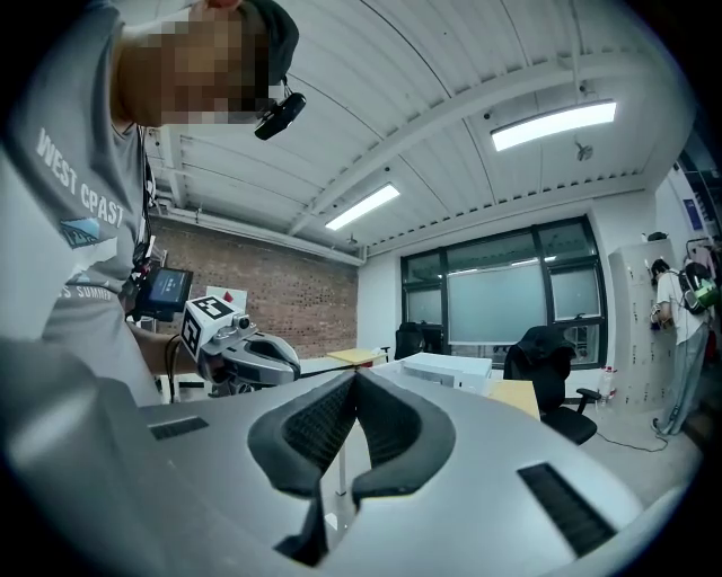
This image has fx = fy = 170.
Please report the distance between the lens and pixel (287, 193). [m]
2.199m
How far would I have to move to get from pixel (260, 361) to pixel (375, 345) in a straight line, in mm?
3790mm
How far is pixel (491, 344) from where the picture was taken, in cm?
236.2cm
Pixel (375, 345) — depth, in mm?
3729mm
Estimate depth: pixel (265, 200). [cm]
229.2cm
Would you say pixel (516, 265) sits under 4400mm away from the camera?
Yep
